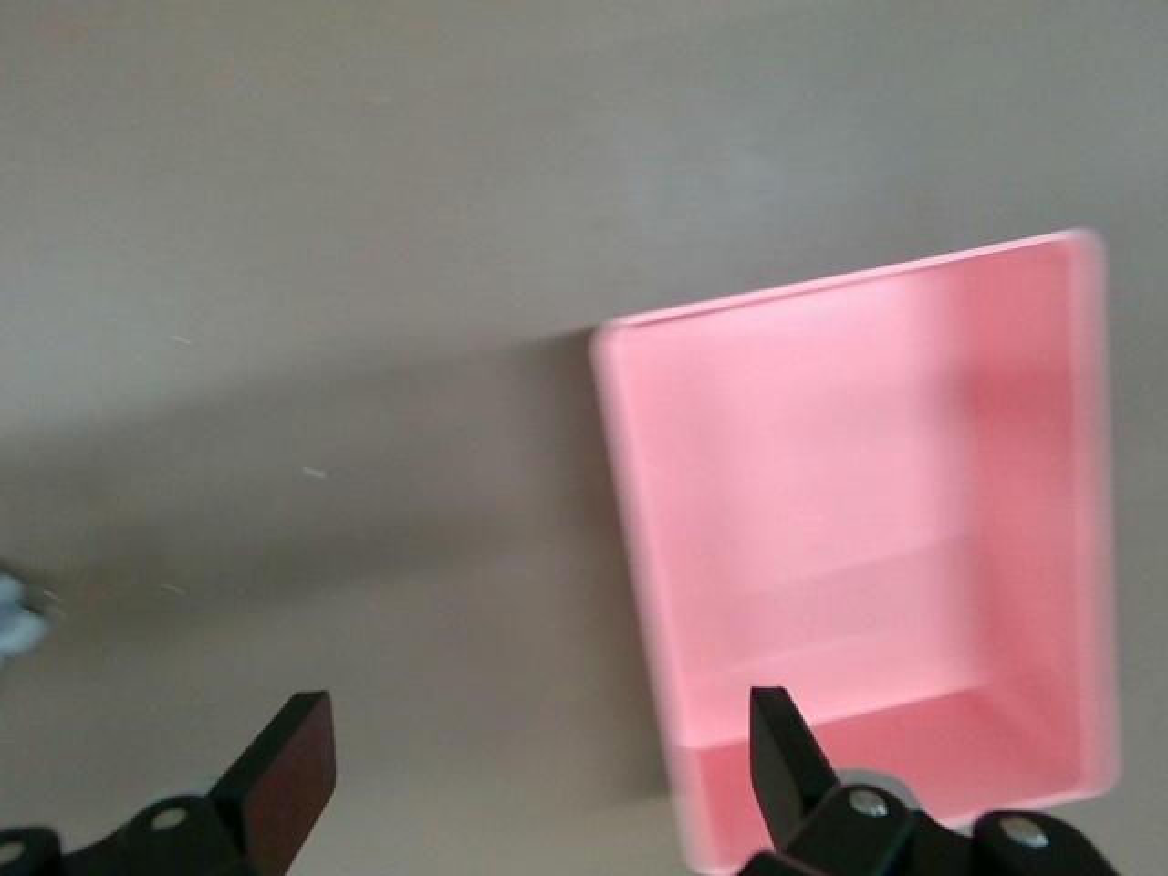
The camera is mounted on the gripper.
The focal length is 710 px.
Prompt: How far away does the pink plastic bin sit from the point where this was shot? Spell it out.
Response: Forty-six centimetres

